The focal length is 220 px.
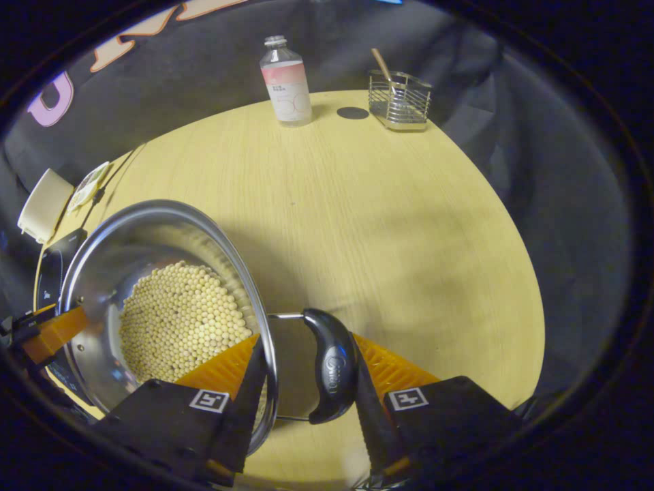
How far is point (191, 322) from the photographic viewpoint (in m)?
0.154

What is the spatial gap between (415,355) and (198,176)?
0.346 meters

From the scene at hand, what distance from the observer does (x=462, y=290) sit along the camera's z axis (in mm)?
170

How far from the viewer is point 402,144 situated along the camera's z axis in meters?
0.263

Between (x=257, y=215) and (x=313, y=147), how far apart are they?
0.135 m

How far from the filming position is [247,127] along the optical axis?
12.02 inches

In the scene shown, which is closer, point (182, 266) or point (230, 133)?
point (182, 266)

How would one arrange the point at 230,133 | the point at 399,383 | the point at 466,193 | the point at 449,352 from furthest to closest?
the point at 230,133 > the point at 466,193 > the point at 449,352 > the point at 399,383

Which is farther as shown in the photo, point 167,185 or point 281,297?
point 167,185

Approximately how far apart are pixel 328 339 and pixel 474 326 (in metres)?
0.148

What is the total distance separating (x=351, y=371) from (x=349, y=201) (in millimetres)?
175

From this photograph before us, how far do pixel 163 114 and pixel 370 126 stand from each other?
443mm

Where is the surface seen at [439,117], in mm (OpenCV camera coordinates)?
(321, -395, 444)

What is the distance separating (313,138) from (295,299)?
9.64 inches

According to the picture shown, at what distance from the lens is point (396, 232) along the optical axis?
200 mm

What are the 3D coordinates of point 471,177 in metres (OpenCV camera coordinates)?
(0.196, -0.103, 0.234)

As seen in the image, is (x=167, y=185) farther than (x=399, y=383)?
Yes

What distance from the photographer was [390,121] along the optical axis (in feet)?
0.853

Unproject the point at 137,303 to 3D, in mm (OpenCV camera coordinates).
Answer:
(-198, 69, 157)

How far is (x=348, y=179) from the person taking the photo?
23.3 cm

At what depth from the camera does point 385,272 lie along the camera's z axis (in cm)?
18.2

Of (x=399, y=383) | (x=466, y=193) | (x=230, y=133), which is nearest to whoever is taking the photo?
(x=399, y=383)

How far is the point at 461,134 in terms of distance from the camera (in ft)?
1.510
